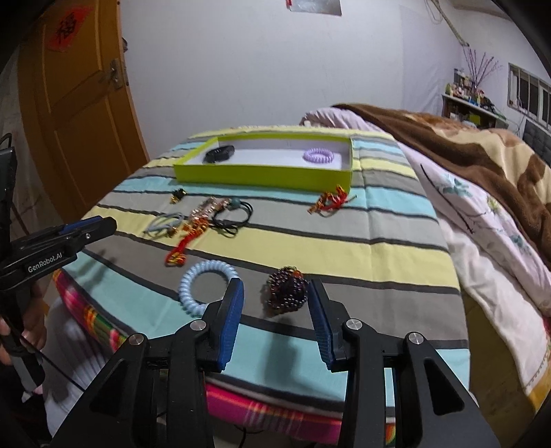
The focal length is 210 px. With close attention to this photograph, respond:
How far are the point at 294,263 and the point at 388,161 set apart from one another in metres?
0.275

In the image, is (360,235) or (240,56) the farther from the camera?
(240,56)

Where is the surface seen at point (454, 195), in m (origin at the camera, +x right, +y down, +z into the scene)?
(0.386, -0.076, 0.325)

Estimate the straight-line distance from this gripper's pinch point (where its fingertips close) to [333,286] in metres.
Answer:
0.058

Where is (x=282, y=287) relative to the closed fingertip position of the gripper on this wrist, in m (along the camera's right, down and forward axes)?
(0.005, 0.004, 0.022)

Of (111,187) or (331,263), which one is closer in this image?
(331,263)

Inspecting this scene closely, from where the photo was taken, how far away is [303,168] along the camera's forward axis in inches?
9.81

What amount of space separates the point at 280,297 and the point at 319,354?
1.96 inches

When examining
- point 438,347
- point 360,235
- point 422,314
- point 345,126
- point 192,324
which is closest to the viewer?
point 192,324

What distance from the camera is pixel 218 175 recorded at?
298 millimetres

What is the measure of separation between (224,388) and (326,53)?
170.0 centimetres

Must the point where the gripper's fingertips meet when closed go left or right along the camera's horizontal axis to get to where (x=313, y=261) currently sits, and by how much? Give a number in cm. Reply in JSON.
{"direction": "right", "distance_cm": 3.4}

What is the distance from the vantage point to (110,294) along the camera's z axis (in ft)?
0.541

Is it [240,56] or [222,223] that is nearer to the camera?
[222,223]

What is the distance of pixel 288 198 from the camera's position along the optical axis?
26.2cm

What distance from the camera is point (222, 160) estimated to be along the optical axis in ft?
1.218

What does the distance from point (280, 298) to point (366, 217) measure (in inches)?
5.45

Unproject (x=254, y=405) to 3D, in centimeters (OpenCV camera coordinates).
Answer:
(-1.2, 10.6, 9.7)

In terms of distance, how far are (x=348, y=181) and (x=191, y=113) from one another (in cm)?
134.8

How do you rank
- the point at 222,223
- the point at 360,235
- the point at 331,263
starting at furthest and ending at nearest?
the point at 222,223 > the point at 360,235 > the point at 331,263

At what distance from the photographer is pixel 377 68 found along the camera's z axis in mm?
1156

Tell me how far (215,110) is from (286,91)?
0.499 metres

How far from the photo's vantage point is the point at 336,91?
1.267m

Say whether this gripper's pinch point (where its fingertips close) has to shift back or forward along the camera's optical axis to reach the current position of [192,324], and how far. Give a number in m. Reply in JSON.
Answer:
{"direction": "back", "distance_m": 0.053}

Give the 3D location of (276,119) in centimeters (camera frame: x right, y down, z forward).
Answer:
(2.2, -78.4, 134.0)

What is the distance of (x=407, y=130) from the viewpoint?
1.791 feet

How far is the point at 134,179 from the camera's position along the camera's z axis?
38.5 centimetres
